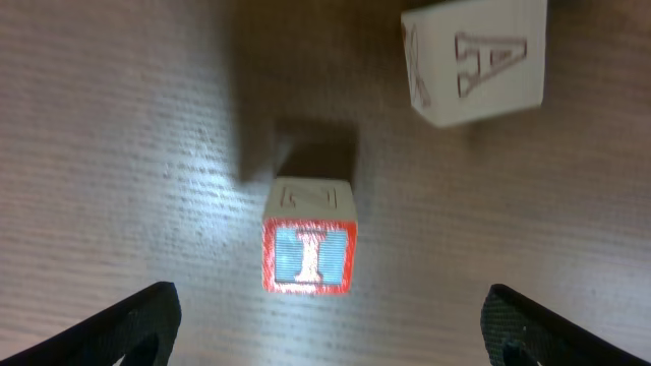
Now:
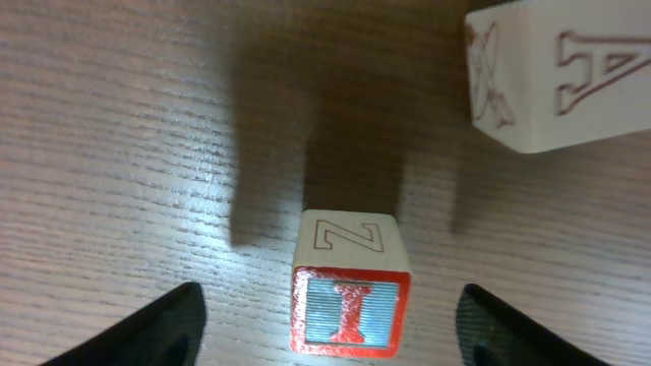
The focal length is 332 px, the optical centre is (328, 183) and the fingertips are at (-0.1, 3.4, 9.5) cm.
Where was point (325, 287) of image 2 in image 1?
[289, 235]
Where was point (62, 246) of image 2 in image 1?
[65, 213]
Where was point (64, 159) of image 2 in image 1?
[66, 136]
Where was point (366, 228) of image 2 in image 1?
[324, 190]
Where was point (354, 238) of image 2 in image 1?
[314, 198]
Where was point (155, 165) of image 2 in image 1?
[146, 141]
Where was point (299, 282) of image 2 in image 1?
[269, 232]
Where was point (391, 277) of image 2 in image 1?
[341, 226]
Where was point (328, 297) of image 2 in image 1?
[292, 244]
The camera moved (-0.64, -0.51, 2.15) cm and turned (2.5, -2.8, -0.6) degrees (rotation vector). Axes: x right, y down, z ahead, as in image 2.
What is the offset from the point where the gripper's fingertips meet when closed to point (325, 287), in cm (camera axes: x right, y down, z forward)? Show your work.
In image 1: (289, 235)
Lens distortion: small
With the camera's turn undone = (289, 235) rotated by (-2.5, 2.8, 0.6) degrees = (305, 249)
Parallax in y = 249 - 287 = -38 px
Pixels from centre = 249 - 183 = 66 px
Depth = (focal length * move down - pixels from centre * move ahead) / parallax = (332 * (-0.51) - 66 * 2.15) / (-38) = (-169.32 - 141.9) / (-38) = -311.22 / (-38) = 8.2 cm
Right of the camera = (x - centre x) * depth / focal length = (325 - 328) * 8.2 / 332 = -0.1 cm
Down from the camera = (y - centre y) * depth / focal length = (287 - 183) * 8.2 / 332 = 2.6 cm
From the fingertips = (right, down, depth) - fingertips = (-0.1, 2.6, 8.2) - (-0.1, 3.4, 9.5) = (0.0, -0.8, -1.3) cm
Between the fingers? maybe
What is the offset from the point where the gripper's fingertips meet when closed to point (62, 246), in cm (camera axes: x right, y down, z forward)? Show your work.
In image 1: (65, 213)
Lens distortion: small
With the camera's turn undone = (65, 213) rotated by (-2.5, 2.8, 0.6) degrees = (89, 224)
Parallax in x = 89 - 62 = 27 px
Pixels from centre = 89 - 328 = -239 px
Depth = (focal length * move right - pixels from centre * move ahead) / parallax = (332 * (-0.64) - (-239) * 2.15) / 27 = (-212.48 - (-513.85)) / 27 = 301.37 / 27 = 11.2 cm
Right of the camera = (x - centre x) * depth / focal length = (62 - 328) * 11.2 / 332 = -9.0 cm
Down from the camera = (y - centre y) * depth / focal length = (246 - 183) * 11.2 / 332 = 2.1 cm
From the fingertips = (right, down, depth) - fingertips = (-9.0, 2.1, 11.2) - (-0.1, 3.4, 9.5) = (-8.9, -1.3, 1.7) cm
Between the fingers? no
